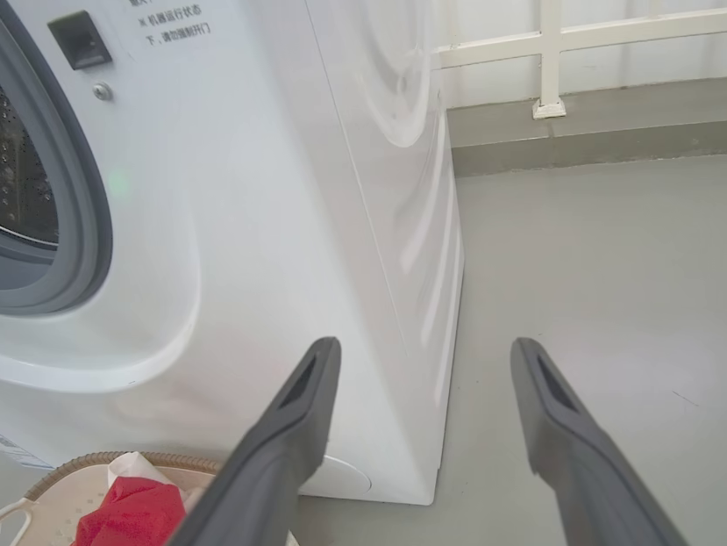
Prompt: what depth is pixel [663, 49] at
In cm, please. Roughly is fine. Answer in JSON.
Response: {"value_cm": 106}

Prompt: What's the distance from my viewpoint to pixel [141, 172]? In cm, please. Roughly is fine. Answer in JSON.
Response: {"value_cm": 27}

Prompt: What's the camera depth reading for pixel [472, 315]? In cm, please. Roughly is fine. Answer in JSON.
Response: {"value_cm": 70}

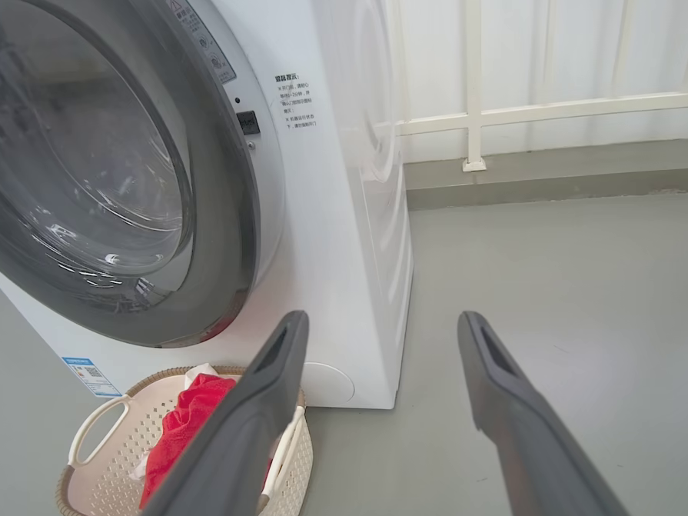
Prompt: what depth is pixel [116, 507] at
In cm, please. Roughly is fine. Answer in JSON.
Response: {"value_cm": 51}

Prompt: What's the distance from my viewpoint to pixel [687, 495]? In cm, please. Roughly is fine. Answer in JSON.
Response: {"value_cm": 42}

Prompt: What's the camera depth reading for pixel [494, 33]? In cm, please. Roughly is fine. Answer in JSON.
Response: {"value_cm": 122}

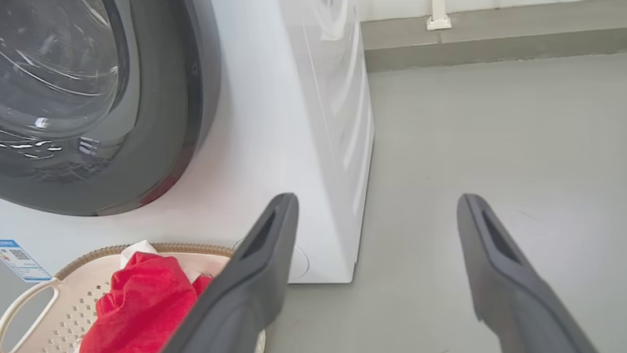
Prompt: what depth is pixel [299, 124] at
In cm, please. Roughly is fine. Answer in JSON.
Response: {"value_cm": 46}

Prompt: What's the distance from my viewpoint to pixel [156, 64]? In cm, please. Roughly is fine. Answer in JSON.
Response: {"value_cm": 39}

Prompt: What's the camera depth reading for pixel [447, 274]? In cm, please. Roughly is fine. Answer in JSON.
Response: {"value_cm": 64}

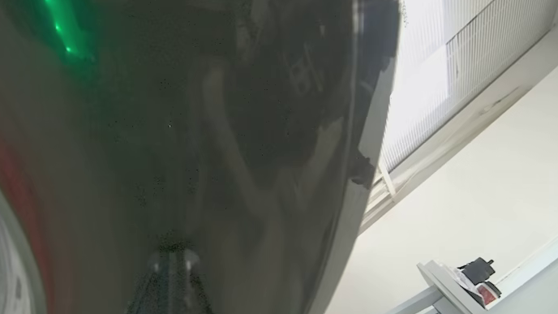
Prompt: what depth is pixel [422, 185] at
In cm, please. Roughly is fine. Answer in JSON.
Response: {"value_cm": 264}

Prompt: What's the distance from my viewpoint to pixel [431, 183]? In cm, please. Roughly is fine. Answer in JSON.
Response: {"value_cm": 261}

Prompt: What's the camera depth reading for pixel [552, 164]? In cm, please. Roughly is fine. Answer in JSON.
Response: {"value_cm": 225}

